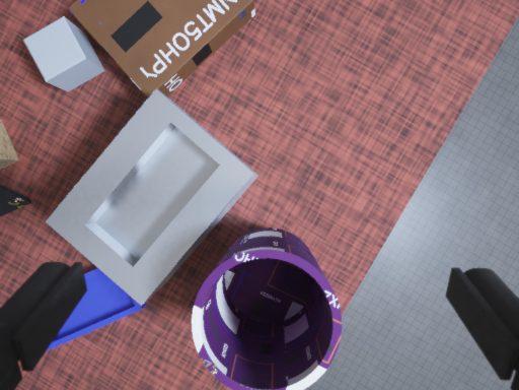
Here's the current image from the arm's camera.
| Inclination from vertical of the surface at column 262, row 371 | 0° |
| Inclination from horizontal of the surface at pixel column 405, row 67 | 0° |
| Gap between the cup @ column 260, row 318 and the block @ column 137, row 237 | 0.020 metres |
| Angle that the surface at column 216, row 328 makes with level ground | 90° |
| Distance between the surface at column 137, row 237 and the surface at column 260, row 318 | 0.119 metres |
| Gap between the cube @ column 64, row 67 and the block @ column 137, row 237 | 0.067 metres |
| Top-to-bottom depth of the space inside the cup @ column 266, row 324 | 0.105 metres |
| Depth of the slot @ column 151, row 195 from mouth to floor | 0.016 metres |
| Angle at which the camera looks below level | 87° |
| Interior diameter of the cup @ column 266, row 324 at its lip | 0.073 metres |
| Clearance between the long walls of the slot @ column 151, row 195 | 0.043 metres |
